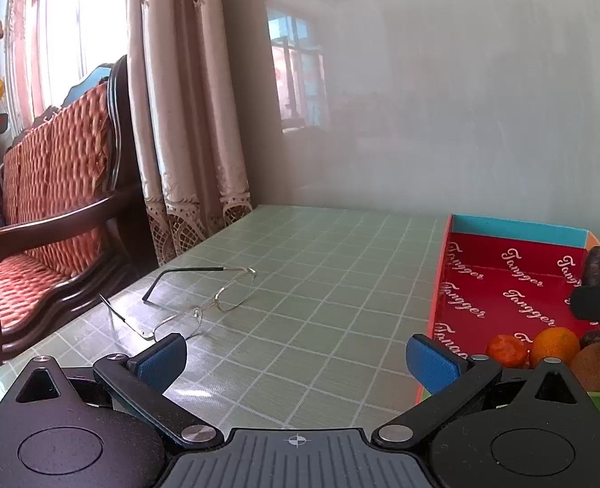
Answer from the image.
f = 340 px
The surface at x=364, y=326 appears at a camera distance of 271 mm.
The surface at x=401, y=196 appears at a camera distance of 551 mm.
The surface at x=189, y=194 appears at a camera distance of 605 mm.
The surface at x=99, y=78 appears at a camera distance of 709 mm.
